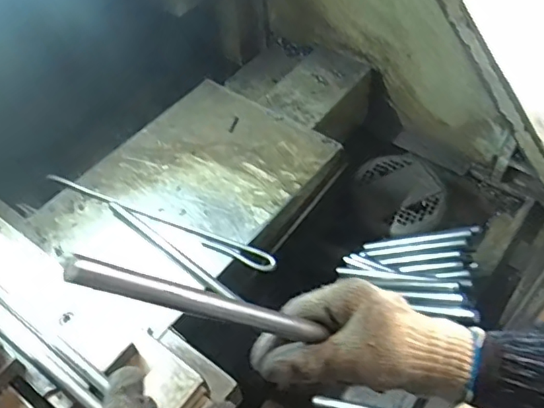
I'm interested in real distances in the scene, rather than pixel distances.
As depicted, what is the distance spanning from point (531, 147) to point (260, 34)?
0.839m

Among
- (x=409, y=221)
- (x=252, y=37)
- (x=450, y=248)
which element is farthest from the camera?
(x=252, y=37)

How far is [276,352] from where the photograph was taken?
37.2 cm

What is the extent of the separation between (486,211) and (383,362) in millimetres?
777

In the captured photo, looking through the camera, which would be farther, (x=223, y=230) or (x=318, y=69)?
(x=318, y=69)

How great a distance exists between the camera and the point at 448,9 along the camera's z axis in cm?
38.7

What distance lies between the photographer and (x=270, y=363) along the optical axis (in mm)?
369

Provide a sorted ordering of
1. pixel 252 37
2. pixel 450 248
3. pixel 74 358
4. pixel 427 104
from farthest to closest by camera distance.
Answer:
pixel 252 37, pixel 427 104, pixel 450 248, pixel 74 358

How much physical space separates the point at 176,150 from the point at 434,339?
0.591m

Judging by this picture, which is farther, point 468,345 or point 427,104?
point 427,104

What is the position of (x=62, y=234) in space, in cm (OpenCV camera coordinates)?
(-29.5, 4.3, 75.7)

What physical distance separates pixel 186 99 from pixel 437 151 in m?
0.503

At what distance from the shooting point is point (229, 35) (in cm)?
113.5

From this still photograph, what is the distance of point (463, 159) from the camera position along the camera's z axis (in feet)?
3.465

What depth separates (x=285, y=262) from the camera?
83.0 centimetres

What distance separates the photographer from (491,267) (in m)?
0.952

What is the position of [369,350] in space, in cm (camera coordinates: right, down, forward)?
(6.5, 9.8, 36.0)

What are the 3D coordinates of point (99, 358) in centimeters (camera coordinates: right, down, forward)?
(-17.6, 15.8, 54.9)

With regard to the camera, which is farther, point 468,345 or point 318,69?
point 318,69

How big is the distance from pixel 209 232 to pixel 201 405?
261mm

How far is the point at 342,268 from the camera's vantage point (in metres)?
0.844

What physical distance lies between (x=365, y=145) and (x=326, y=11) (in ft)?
0.987

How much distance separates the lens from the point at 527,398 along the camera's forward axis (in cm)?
36.8
